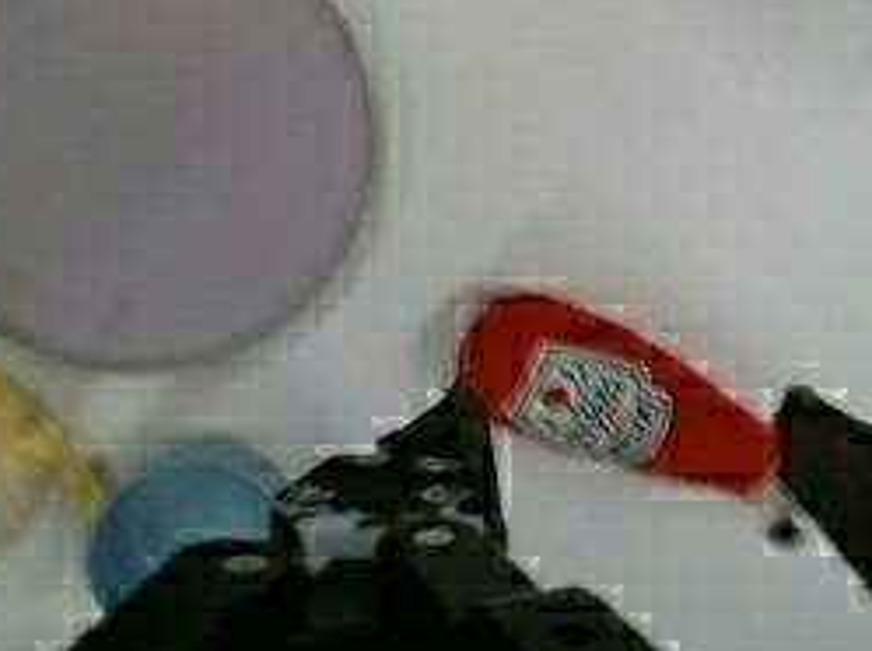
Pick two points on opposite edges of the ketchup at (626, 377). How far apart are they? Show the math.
Real span: about 6.9 cm
Edge pixels: (599, 459), (641, 333)
Span in pixels = sqrt((641 - 599)^2 + (459 - 333)^2) = 133 px
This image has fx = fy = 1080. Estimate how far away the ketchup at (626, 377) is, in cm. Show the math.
Depth = focal length * real span / span in pixels = 1080 * 6.9 / 133 = 56.0 cm
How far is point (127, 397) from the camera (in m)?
0.56
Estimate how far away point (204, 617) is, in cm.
9.5
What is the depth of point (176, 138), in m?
0.55
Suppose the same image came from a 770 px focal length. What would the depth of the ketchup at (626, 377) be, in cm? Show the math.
Depth = focal length * real span / span in pixels = 770 * 6.9 / 133 = 39.9 cm
